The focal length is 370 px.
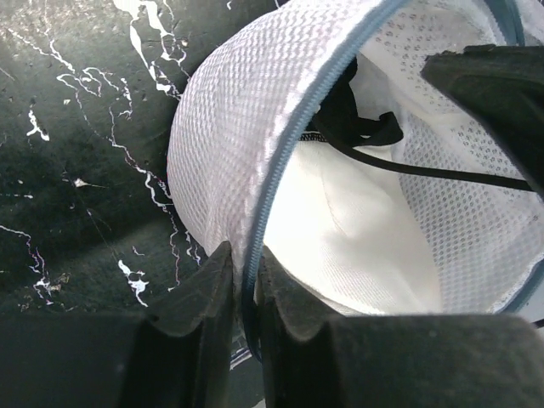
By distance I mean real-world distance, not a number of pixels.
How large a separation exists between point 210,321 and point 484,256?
0.174m

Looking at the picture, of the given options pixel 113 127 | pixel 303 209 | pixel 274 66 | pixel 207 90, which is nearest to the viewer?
pixel 274 66

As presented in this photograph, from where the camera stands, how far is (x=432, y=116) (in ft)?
0.643

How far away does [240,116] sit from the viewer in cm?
13.3

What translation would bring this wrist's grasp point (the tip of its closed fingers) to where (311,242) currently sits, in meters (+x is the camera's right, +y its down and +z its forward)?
(0.034, 0.003, 0.065)

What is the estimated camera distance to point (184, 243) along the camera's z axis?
234 millimetres

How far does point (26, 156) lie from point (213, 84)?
0.105 meters

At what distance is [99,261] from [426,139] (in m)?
0.199

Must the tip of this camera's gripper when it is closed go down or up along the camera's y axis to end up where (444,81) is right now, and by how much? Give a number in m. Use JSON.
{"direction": "up", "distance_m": 0.063}

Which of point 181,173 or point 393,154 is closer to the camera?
point 181,173

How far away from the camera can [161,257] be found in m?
0.229

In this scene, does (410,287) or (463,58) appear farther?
(410,287)

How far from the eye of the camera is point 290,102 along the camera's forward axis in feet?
0.352

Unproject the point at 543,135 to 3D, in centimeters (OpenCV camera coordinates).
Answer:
(8.9, -2.2, 12.4)

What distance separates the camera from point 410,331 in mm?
34

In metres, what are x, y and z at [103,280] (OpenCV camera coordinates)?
(-0.101, 0.046, 0.213)

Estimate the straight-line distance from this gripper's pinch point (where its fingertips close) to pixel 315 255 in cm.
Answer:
7.1

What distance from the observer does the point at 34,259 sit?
0.191 m

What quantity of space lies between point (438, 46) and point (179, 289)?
152 millimetres

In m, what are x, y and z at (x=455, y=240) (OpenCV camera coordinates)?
(0.101, 0.021, 0.208)

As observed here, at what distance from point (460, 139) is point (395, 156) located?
0.041m

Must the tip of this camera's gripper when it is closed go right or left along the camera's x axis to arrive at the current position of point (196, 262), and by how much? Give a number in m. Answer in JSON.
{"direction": "left", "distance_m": 0.039}

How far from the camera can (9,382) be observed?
0.029 metres

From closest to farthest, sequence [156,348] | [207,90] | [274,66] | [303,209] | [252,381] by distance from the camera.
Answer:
1. [156,348]
2. [274,66]
3. [207,90]
4. [303,209]
5. [252,381]

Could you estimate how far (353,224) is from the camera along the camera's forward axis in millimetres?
227

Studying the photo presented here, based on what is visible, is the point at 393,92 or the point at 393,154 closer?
the point at 393,92

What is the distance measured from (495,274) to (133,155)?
203mm
